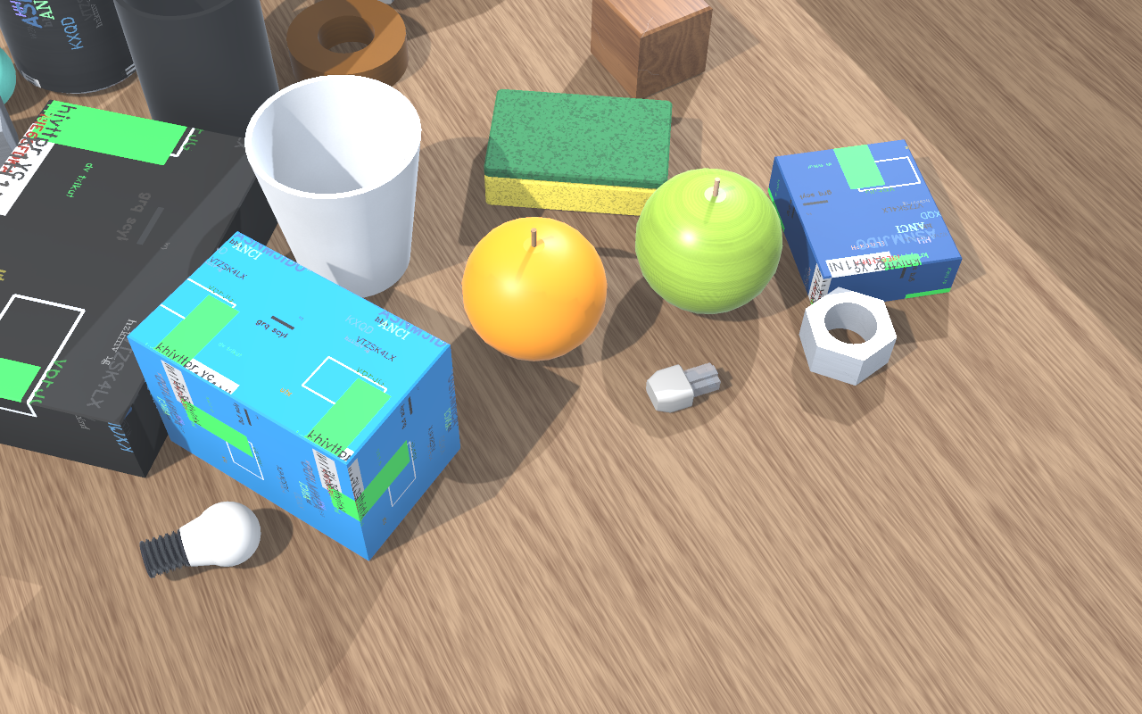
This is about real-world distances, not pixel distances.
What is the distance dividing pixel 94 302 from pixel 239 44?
160 mm

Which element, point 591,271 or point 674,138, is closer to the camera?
point 591,271

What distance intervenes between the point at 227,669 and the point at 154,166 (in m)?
0.252

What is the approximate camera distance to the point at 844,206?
660 millimetres

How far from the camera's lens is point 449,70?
2.478ft

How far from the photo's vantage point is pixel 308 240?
24.19 inches

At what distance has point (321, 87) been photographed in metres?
0.628

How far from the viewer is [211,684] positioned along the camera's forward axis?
0.537 metres

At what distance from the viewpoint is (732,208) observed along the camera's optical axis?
0.609m

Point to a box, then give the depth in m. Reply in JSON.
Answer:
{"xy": [302, 391], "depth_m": 0.525}

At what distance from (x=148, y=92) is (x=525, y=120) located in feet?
0.647

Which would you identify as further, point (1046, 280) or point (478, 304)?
point (1046, 280)

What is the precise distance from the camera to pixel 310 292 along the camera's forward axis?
555 mm

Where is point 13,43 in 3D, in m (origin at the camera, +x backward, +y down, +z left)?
(-0.713, -0.169, 0.300)

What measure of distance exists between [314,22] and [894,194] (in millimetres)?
336

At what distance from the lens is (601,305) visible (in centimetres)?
61.1

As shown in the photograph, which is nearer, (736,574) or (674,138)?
(736,574)

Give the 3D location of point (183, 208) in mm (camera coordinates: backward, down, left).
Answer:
(-630, -71, 184)
